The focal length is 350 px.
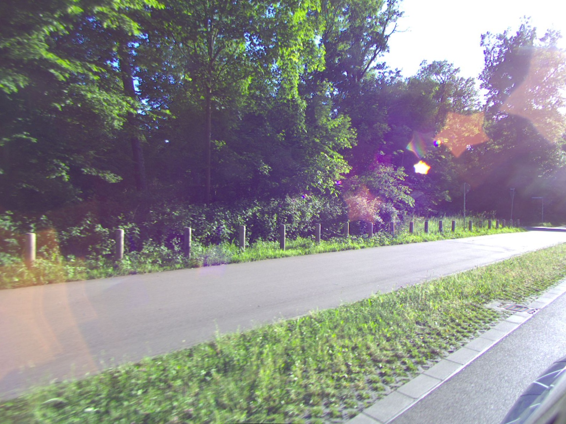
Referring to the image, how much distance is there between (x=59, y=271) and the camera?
21.3 feet

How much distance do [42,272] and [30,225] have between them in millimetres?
1988

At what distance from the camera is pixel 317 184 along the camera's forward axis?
14368 millimetres

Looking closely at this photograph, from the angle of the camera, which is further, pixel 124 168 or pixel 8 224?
pixel 124 168

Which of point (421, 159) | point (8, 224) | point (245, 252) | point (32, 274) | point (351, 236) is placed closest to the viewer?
point (32, 274)

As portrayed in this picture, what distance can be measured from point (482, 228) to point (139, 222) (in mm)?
20479

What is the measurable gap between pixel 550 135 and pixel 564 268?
3837 centimetres

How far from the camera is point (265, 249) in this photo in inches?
398

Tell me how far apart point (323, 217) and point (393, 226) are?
135 inches

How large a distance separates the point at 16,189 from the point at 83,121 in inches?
90.8

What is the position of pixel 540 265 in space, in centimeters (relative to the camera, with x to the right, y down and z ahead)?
(678, 135, 969)

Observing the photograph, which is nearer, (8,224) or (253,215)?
(8,224)

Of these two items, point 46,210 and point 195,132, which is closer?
point 46,210

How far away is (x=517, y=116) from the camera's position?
130 feet

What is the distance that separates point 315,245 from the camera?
1149 cm

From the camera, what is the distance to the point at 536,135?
39571mm

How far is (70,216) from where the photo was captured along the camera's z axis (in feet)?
26.8

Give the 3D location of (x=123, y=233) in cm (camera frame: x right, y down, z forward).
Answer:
(-346, 45, 743)

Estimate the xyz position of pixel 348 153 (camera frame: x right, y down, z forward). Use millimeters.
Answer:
(3985, -3457, 21675)

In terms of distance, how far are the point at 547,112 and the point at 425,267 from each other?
40.0 meters

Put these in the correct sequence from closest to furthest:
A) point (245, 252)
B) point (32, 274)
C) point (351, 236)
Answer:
1. point (32, 274)
2. point (245, 252)
3. point (351, 236)

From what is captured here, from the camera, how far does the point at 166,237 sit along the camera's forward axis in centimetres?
928

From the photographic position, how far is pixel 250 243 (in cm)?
1066
